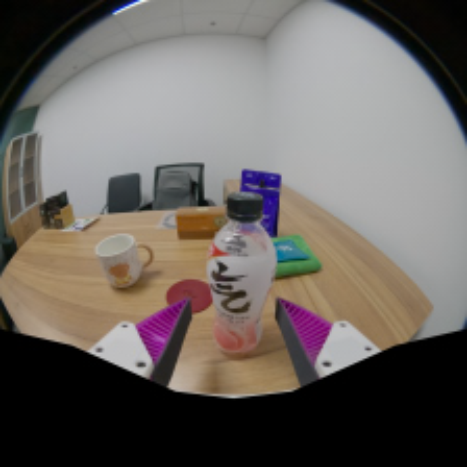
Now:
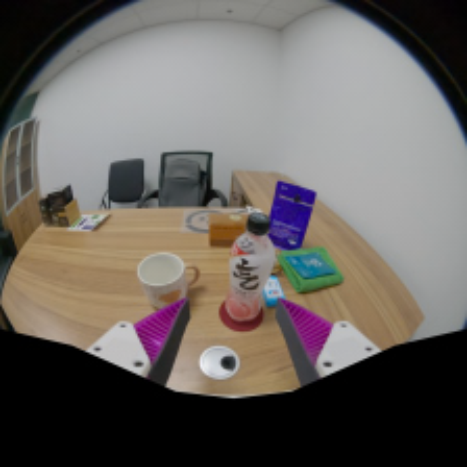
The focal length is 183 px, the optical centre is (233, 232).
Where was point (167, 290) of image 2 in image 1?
[116, 262]
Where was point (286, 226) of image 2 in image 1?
hidden
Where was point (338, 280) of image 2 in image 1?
[315, 267]
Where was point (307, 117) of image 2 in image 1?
[292, 120]
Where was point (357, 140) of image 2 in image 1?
[338, 131]
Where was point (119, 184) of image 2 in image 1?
[117, 197]
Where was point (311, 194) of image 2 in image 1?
[277, 178]
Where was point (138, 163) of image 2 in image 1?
[134, 177]
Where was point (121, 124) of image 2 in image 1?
[118, 140]
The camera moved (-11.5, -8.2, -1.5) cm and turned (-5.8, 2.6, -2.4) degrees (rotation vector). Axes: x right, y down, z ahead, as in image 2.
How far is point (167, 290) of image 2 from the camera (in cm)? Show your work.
In image 1: (116, 262)
Lens distortion: too large to triangulate
Estimated depth ≈ 28.8 cm
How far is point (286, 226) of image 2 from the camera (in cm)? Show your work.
In image 1: hidden, so can't triangulate
Estimated depth ≈ 53.1 cm
